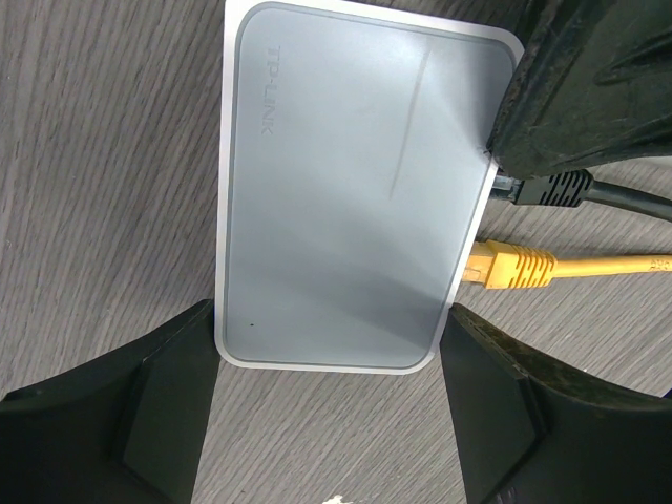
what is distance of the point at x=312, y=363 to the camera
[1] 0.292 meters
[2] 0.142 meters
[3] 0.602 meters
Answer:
2
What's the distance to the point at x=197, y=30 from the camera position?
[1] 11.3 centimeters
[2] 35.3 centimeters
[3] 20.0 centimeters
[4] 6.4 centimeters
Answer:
1
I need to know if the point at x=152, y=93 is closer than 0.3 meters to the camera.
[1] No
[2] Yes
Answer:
2
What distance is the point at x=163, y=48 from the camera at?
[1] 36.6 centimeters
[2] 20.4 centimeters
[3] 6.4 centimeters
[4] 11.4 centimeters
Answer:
4
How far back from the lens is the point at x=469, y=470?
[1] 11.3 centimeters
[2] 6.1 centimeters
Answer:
1
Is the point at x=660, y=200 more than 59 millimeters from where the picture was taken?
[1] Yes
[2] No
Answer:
1
